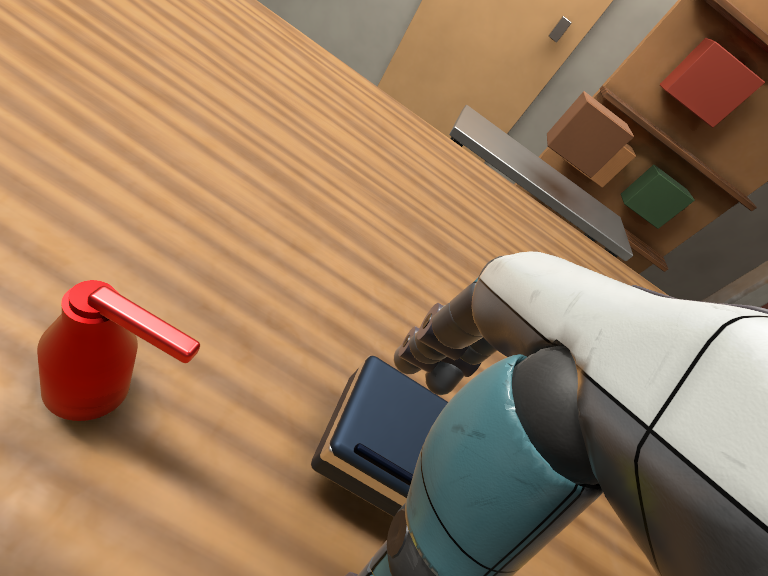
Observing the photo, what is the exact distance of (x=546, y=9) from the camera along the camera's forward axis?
2.69 metres

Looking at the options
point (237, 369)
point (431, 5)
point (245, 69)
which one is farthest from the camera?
point (431, 5)

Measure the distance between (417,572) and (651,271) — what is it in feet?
13.61

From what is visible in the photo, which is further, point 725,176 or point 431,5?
point 431,5

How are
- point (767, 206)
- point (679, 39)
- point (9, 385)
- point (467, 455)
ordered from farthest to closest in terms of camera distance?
point (767, 206)
point (679, 39)
point (9, 385)
point (467, 455)

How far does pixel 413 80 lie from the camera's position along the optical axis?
10.358 ft

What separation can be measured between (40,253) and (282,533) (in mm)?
374

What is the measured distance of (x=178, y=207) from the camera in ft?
1.85

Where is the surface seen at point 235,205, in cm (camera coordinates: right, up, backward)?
(-22.0, 12.2, -62.0)

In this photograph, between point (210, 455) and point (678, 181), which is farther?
point (678, 181)

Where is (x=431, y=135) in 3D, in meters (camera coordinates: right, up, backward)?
(0.134, 0.430, -1.180)

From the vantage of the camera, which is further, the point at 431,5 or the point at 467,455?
the point at 431,5

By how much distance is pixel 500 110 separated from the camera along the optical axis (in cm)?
311.0

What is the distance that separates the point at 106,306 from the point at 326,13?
3500mm

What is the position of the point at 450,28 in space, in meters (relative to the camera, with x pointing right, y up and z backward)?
(0.460, 1.794, -2.896)

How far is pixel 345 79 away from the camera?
3.690 feet

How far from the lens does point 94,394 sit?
336 mm

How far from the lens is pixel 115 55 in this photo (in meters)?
0.70

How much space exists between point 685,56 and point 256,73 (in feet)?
6.98

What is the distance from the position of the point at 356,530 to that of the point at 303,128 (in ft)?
2.40

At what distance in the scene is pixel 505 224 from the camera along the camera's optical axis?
1.05 m

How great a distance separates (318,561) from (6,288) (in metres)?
0.39

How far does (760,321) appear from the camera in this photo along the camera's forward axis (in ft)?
0.23
